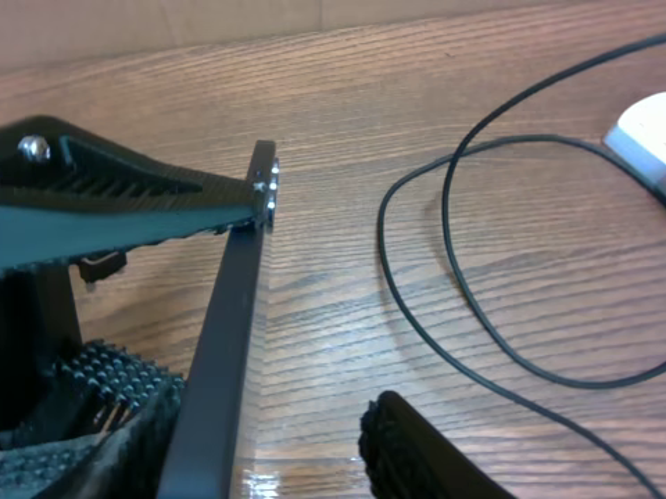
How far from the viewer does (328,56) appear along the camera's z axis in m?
0.43

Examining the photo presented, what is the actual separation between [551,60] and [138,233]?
44.1 cm

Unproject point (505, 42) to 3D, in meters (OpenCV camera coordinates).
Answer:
(0.159, -0.192, 0.432)

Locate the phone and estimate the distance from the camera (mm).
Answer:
(229, 319), 84 mm

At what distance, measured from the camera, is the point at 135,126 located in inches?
15.65

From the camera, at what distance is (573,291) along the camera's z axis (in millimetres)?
341

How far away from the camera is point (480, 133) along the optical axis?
0.39 m

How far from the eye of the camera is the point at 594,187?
0.37 meters

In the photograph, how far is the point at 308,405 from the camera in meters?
0.31

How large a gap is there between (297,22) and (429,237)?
24.9cm

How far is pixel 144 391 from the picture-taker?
0.15m

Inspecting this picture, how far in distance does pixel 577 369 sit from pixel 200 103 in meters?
0.37

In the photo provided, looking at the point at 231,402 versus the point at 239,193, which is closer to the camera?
the point at 231,402

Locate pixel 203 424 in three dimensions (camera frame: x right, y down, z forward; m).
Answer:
(-0.020, 0.026, 0.066)

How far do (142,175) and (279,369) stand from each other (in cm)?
23.3

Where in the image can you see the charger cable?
(383, 243)

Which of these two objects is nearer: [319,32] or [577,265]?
[577,265]

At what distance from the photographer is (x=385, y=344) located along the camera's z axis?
0.33 meters

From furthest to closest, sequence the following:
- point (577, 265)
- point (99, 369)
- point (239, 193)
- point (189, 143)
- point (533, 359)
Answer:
point (189, 143)
point (577, 265)
point (533, 359)
point (99, 369)
point (239, 193)
